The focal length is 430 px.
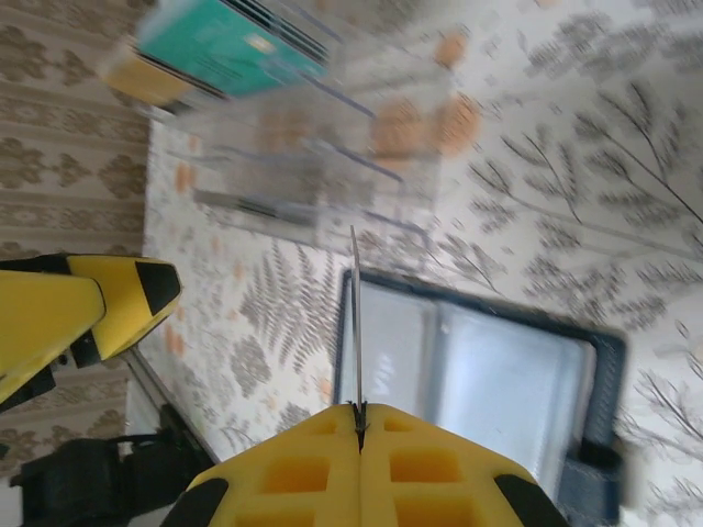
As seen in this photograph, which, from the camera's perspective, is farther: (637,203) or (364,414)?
(637,203)

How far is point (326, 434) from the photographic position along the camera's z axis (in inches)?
3.07

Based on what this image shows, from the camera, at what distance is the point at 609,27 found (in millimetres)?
157

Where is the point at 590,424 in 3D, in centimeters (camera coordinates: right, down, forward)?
(8.6, 5.9, 15.5)

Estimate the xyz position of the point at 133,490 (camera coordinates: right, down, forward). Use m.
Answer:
(-0.216, 0.221, 0.413)

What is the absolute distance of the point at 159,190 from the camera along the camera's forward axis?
0.579 m

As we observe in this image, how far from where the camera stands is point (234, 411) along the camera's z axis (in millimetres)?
400

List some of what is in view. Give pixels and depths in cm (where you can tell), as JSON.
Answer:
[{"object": "clear plastic box", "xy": [320, 153]}, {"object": "teal credit card", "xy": [214, 43], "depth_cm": 17.3}]

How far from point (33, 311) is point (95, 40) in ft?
2.063

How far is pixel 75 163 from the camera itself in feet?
2.032

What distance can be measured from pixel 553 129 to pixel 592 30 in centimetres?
3.7

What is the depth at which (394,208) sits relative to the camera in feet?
0.788

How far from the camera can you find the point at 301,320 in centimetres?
31.2

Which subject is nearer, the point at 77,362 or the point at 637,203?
the point at 637,203

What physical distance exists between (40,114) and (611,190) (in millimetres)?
702

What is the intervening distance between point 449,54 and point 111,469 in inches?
17.94

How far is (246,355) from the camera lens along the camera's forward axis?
0.380m

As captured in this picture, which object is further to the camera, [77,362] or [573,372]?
[77,362]
